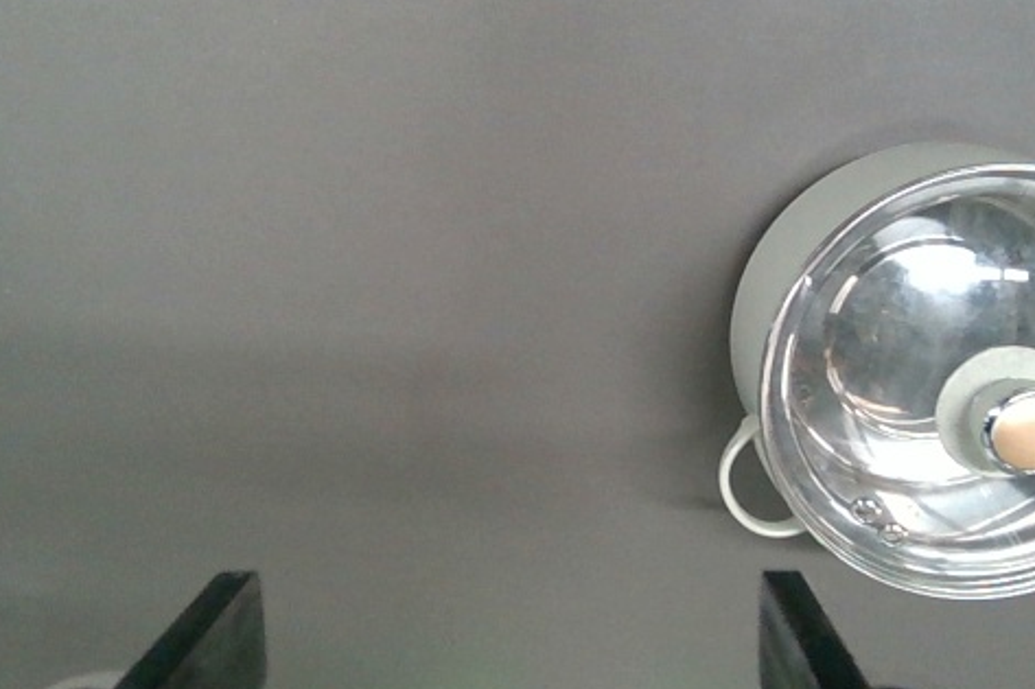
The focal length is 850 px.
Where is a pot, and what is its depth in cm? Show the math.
Location: (946, 440)
Edges: (918, 592), (1023, 160)
Apparent size = sqrt((1023 - 918)^2 + (592 - 160)^2) = 445 px
Physical size ≈ 23.8 cm
Distance = focal length * physical size / apparent size = 850 * 23.8 / 445 = 45.5 cm
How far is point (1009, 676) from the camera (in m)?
0.64
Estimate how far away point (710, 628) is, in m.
0.65
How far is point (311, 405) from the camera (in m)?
0.63
